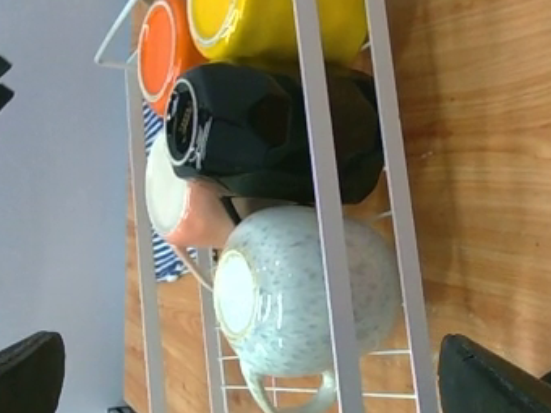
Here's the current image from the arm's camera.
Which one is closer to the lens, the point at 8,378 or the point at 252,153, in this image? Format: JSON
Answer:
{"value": "point at 8,378"}
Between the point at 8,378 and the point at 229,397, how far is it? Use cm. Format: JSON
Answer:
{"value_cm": 53.0}
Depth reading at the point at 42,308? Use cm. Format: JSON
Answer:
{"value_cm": 89.2}
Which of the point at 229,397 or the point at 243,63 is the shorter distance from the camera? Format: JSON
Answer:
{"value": "point at 243,63"}
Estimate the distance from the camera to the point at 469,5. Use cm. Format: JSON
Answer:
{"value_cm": 38.2}
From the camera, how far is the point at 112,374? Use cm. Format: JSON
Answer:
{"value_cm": 95.0}
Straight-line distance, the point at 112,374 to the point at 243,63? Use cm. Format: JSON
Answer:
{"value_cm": 71.0}
